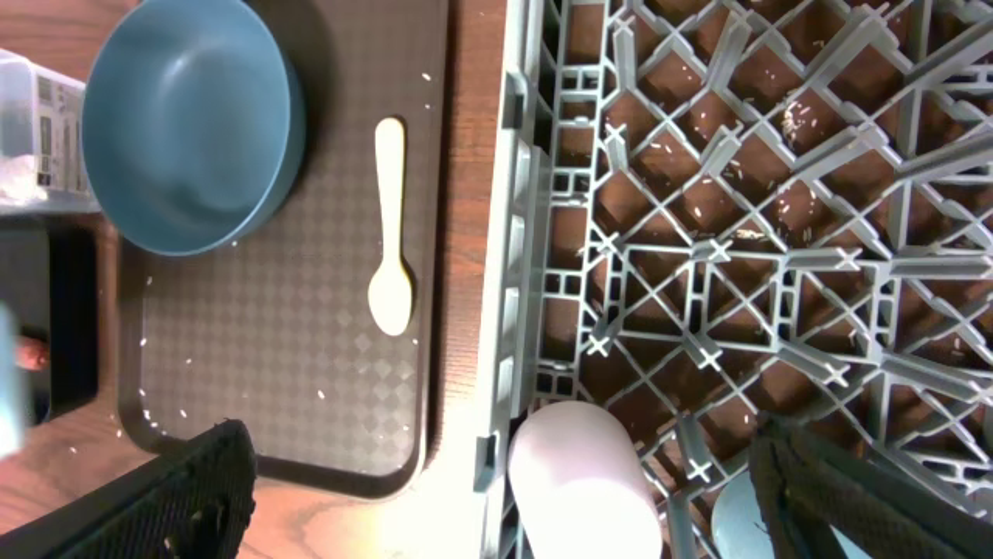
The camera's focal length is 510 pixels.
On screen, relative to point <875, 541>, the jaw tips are higher.
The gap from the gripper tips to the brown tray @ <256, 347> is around 38 cm.
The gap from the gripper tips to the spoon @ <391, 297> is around 29 cm.
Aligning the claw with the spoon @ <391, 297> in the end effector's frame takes 8 cm to the left and 10 cm down.
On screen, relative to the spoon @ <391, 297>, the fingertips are lower.
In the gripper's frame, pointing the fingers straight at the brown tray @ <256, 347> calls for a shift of 20 cm to the left and 15 cm down.
